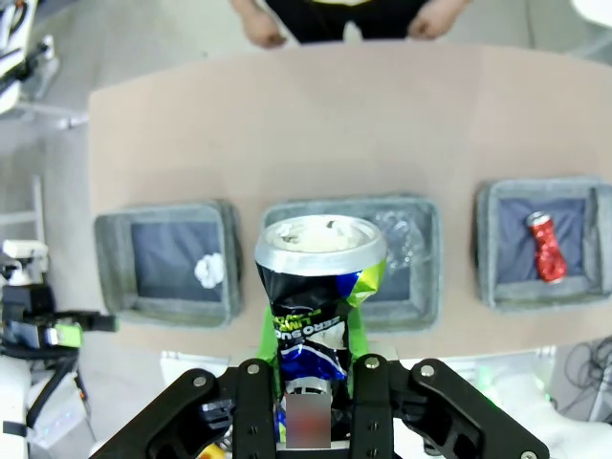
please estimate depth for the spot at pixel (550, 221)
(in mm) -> 501mm
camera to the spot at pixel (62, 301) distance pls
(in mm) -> 1817mm
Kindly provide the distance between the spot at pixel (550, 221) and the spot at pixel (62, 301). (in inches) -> 94.5in
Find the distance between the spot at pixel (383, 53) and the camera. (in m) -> 0.562m
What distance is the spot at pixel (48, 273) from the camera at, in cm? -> 181.3cm
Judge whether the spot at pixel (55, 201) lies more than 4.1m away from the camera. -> no
